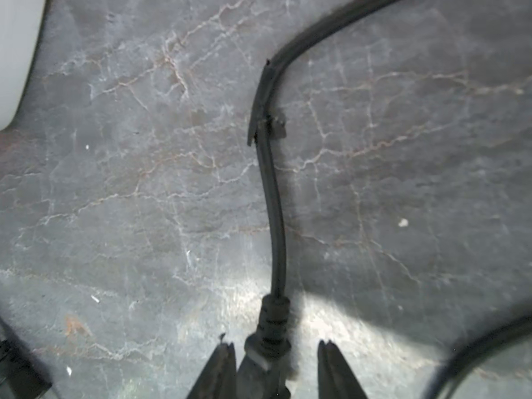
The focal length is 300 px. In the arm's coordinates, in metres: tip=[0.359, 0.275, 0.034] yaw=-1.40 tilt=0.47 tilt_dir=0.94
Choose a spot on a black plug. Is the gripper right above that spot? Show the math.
Black plug: pixel (262, 375)
Where the gripper would land: (291, 332)
Offset right in the picture: about -0.007 m
Offset up in the picture: about -0.011 m
Picture right, in the arm's axes = (cos(yaw), sin(yaw)) = (cos(-1.40), sin(-1.40)) = (0.170, -0.985)
Picture up, in the arm's axes = (-sin(yaw), cos(yaw)) = (0.985, 0.170)
Move = offset right * picture right + offset up * picture up = -0.007 * (0.170, -0.985) + (-0.011) * (0.985, 0.170) = (-0.012, 0.005) m
Goal = tip + move = (0.359, 0.275) + (-0.012, 0.005) = (0.347, 0.280) m
Distance to move = sqrt((-0.012)^2 + 0.005^2) = 0.013 m
Lined up (within 0.02 m)? 0.013 < 0.02, so yes
